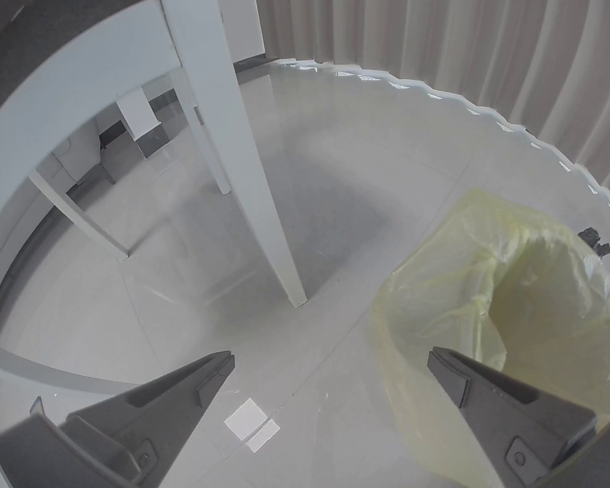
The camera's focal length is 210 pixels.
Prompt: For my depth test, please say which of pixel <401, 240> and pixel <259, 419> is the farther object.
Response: Pixel <401, 240>

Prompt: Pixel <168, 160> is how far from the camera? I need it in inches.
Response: 29.3 inches

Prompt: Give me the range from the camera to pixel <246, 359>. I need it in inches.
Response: 12.9 inches

